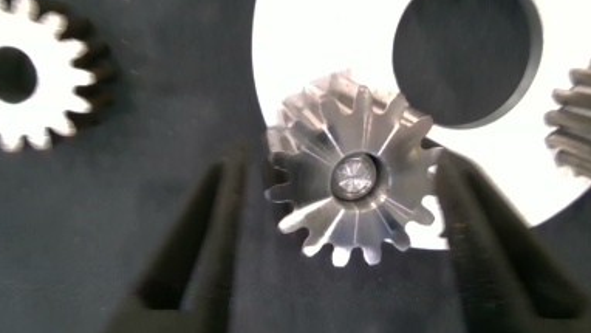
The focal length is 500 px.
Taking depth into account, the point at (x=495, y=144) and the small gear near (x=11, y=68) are 15.3 cm apart.
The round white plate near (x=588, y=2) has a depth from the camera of 16.6 cm.
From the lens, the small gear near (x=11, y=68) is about 13.8 cm away.
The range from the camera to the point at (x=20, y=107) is 13.4 cm.
